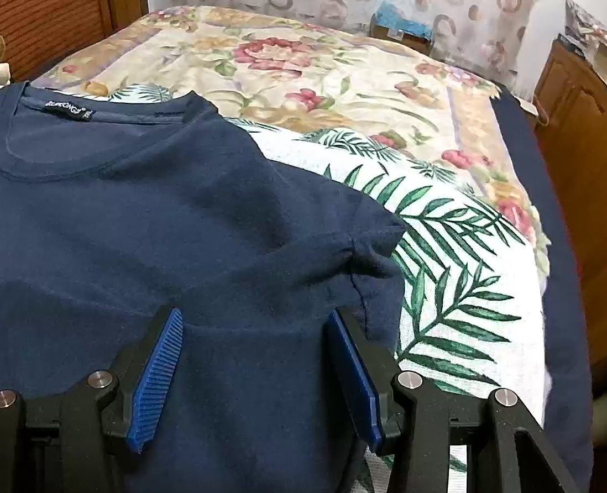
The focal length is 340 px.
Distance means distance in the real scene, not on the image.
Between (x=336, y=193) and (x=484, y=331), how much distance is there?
9.0 cm

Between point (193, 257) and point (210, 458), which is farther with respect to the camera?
point (193, 257)

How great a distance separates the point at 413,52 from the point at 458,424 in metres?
1.193

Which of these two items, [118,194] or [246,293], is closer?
[246,293]

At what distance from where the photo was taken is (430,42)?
1321 millimetres

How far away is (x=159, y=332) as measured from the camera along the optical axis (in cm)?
9.0

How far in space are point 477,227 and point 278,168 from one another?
0.348ft

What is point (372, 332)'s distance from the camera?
12.1cm

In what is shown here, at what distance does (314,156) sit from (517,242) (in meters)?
0.122

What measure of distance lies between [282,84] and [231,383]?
722mm

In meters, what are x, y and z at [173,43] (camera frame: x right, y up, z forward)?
(-0.350, 0.575, 0.801)

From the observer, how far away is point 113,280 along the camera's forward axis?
0.385 feet

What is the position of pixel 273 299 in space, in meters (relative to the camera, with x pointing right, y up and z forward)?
(-0.010, -0.018, 0.119)

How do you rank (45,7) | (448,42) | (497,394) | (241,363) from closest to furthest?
1. (497,394)
2. (241,363)
3. (45,7)
4. (448,42)

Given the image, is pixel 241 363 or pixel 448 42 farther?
pixel 448 42

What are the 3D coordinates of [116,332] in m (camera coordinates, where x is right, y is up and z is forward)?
(-0.064, -0.031, 0.105)

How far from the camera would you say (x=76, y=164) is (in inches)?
5.67

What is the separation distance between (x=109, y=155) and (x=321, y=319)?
0.417ft

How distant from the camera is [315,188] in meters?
0.152

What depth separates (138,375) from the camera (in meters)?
0.073

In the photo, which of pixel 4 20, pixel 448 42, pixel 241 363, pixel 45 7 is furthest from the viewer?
pixel 448 42

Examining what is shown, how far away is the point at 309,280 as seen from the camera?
125 millimetres

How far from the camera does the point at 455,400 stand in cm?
7.7
